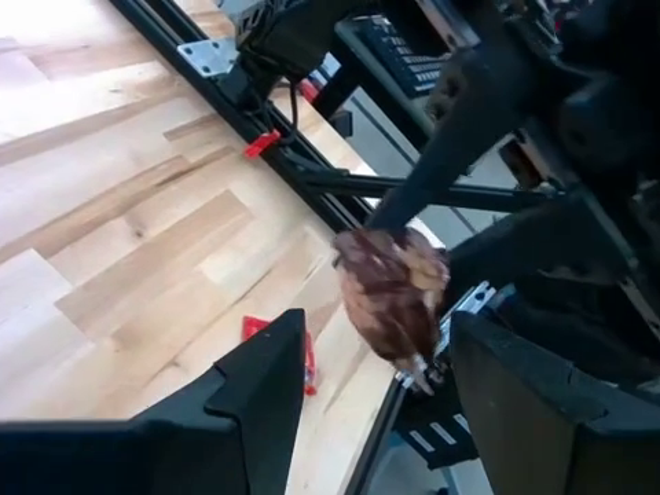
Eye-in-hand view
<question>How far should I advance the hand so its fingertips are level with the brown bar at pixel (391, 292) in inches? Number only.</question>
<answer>0.3</answer>
